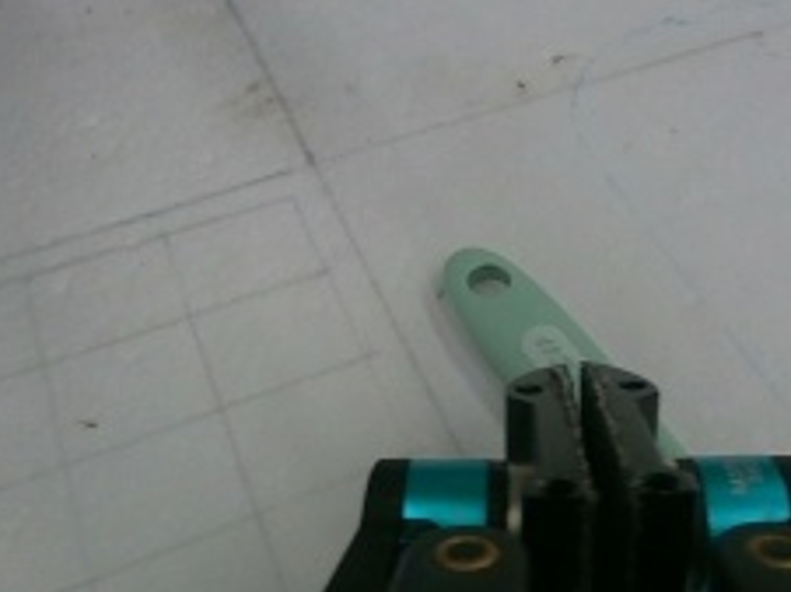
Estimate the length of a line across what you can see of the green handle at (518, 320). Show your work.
Physical size ≈ 1.5 cm
Edges: (482, 353), (547, 294)
Size in the image = √((547 - 482)² + (353 - 294)²) = 88 px
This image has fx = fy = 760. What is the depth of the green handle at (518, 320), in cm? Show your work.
Distance from the camera = focal length · physical size / size in the image = 760 · 1.5 / 88 = 13.0 cm
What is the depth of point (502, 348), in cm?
12.0
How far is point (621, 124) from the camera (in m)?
0.15
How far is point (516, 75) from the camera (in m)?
0.16
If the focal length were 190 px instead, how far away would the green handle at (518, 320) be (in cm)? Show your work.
Distance from the camera = focal length · physical size / size in the image = 190 · 1.5 / 88 = 3.2 cm
